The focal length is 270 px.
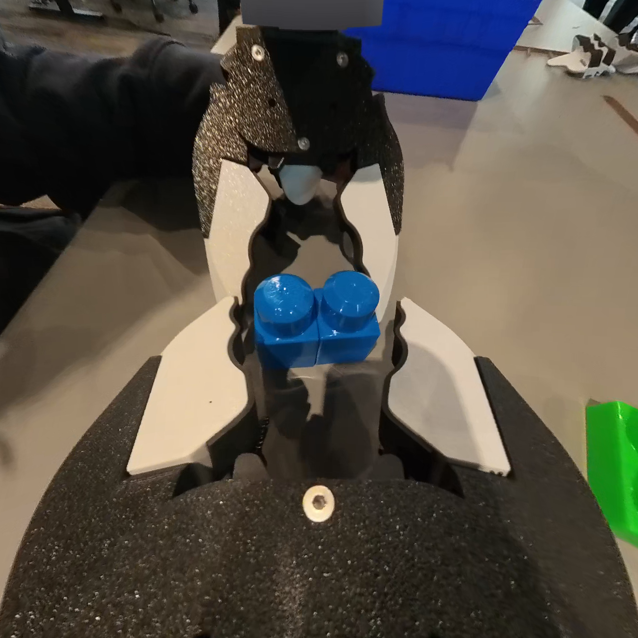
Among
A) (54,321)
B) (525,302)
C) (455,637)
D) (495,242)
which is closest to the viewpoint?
(455,637)

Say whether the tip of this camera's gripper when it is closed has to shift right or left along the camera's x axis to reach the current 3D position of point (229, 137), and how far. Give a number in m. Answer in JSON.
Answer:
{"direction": "left", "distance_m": 0.044}

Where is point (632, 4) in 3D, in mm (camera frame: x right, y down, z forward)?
(2255, -2259, 1923)

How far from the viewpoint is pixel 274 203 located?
0.766 feet

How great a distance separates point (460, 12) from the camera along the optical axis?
0.285 m

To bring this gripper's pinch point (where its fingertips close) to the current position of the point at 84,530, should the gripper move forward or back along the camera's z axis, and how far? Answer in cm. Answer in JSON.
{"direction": "back", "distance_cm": 9.5}

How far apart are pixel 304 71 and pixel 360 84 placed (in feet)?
0.093

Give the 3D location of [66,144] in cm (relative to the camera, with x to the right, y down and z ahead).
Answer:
(-18.7, -12.9, 19.8)

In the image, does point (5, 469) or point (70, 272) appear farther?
point (70, 272)

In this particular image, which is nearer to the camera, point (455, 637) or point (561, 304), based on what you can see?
point (455, 637)

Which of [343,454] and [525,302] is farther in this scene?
[525,302]

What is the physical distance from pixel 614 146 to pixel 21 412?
2.001 feet

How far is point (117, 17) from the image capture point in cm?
227.3

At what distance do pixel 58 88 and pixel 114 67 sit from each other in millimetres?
41

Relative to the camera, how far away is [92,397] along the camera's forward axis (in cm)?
14.5

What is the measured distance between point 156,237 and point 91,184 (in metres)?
0.088

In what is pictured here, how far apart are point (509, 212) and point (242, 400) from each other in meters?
0.294

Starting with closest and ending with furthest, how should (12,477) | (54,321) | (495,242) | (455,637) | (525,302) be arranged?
(455,637)
(12,477)
(54,321)
(525,302)
(495,242)

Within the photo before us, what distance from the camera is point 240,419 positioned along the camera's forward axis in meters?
0.068

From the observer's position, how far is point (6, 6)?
2.201m

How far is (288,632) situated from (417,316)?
0.310 ft

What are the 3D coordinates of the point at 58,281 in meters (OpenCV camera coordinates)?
(-0.174, -0.025, 0.178)

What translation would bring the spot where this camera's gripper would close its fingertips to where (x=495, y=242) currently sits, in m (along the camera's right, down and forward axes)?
(0.152, -0.056, 0.087)

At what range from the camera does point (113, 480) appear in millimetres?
55

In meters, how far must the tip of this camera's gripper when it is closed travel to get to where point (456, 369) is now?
0.078

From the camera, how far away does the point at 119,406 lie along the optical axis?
71 millimetres

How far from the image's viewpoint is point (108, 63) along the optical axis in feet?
0.591
